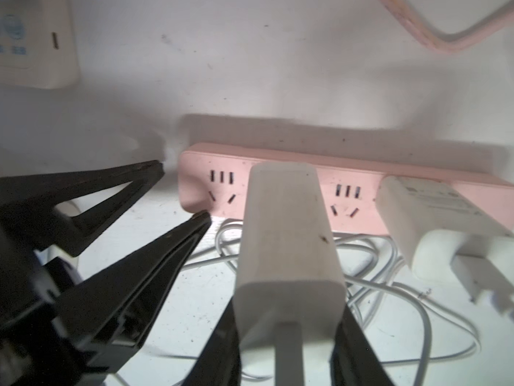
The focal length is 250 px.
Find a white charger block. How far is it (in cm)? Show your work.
Location: (289, 286)
Opposite edges: (238, 268), (341, 268)
Apparent size = 341 - 238 = 103 px
Physical size ≈ 2.9 cm
Depth = focal length · physical size / apparent size = 250 · 2.9 / 103 = 7.0 cm
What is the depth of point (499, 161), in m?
0.175
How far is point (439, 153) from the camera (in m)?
0.174
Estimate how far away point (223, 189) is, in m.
0.165
